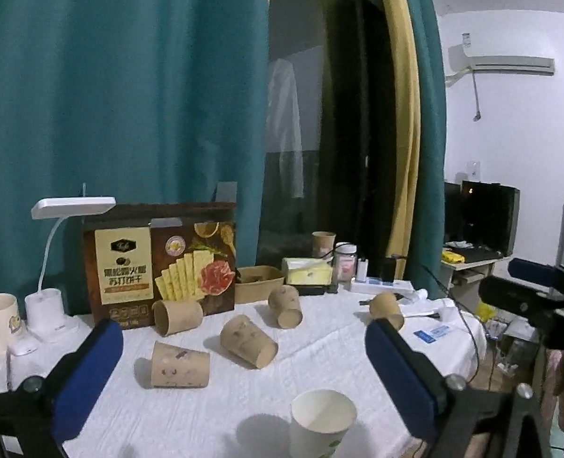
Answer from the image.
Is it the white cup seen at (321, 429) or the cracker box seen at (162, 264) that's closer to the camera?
the white cup
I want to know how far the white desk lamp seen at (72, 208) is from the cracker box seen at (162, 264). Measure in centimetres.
around 23.0 centimetres
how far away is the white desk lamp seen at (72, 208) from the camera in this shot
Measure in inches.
around 13.7 inches
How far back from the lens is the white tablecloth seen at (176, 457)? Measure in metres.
around 0.240 metres
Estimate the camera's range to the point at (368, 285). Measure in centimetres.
around 80.2 centimetres
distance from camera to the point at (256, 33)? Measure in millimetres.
around 610 millimetres
